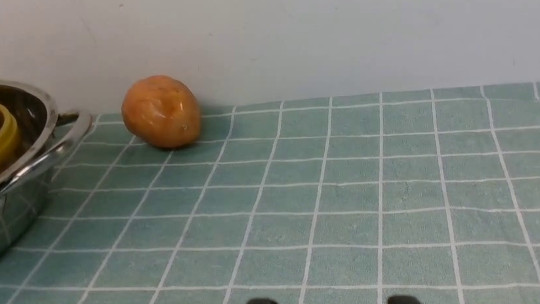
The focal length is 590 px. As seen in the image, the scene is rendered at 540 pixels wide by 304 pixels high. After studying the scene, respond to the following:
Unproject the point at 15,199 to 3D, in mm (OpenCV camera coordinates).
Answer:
(-179, 34, 434)

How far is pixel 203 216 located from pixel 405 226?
0.503 ft

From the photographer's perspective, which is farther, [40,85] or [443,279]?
[40,85]

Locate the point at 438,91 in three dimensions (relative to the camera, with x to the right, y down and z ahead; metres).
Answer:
(0.163, -0.059, 0.572)

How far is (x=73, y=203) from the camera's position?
1.648ft

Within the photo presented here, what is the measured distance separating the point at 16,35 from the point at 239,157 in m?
0.265

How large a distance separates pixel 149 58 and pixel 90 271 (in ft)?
0.832

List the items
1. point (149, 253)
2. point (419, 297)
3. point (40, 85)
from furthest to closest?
point (40, 85), point (149, 253), point (419, 297)

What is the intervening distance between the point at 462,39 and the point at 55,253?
1.283 ft

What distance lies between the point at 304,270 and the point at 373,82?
257 millimetres

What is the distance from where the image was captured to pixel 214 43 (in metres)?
0.585

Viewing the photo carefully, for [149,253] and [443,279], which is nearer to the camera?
[443,279]

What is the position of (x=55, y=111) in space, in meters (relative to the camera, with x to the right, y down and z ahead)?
(-0.168, -0.031, 0.485)

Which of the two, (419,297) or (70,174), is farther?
(70,174)

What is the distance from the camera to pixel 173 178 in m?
0.512

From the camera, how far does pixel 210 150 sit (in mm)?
544

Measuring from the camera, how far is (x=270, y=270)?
0.390 meters

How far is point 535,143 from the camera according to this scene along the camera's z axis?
0.473m

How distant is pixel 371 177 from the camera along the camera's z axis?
0.464 meters

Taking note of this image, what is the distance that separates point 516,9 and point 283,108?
231 mm

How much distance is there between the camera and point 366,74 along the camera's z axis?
0.578m

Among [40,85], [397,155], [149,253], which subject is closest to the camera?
[149,253]

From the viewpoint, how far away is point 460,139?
49.3cm
